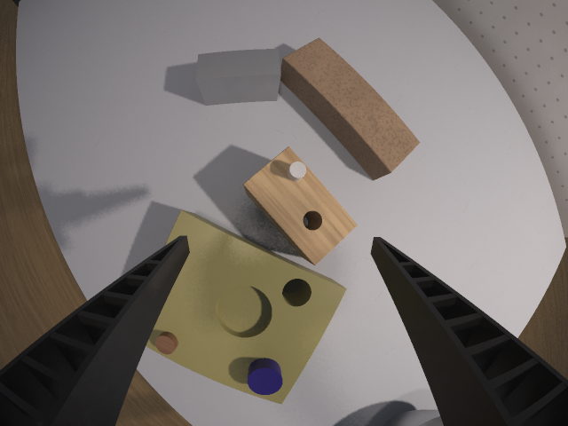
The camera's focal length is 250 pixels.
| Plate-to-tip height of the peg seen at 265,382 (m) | 0.019 m |
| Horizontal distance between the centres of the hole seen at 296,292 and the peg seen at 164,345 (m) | 0.130 m |
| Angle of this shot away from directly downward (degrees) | 7 degrees |
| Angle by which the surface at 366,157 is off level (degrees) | 90 degrees |
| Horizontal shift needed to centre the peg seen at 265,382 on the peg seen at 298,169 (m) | 0.183 m |
